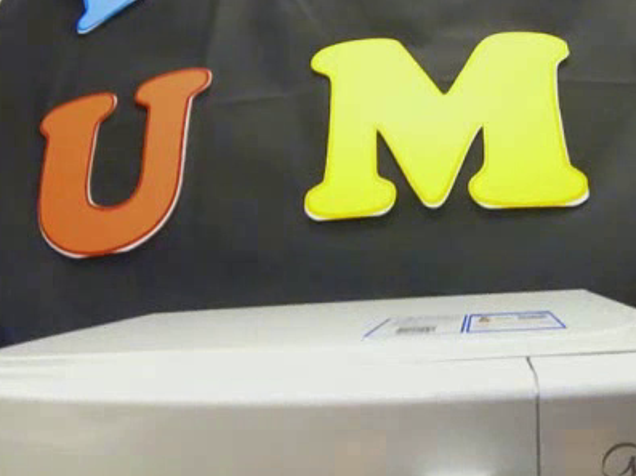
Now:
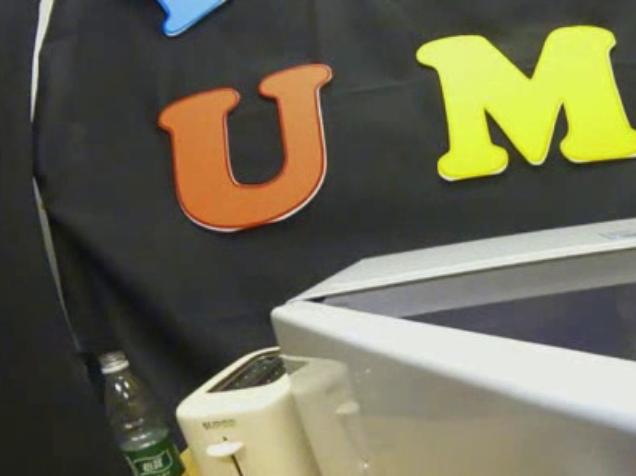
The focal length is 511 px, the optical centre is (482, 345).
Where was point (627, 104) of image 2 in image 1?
[570, 134]
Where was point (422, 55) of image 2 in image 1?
[318, 60]
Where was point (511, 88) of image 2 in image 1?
[418, 105]
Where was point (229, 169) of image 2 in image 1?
[88, 185]
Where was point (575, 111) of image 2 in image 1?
[497, 139]
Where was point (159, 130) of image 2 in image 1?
[39, 135]
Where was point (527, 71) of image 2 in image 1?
[444, 84]
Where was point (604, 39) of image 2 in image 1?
[553, 49]
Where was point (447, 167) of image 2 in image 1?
[317, 202]
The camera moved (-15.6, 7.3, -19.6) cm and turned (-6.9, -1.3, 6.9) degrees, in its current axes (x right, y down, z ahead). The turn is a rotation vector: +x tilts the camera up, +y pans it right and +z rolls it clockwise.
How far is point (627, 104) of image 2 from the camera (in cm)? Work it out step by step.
In image 1: (570, 134)
Lens distortion: too large to triangulate
Depth ≈ 72.9 cm
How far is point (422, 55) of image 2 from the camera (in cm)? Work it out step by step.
In image 1: (318, 60)
Lens distortion: too large to triangulate
Depth ≈ 68.7 cm
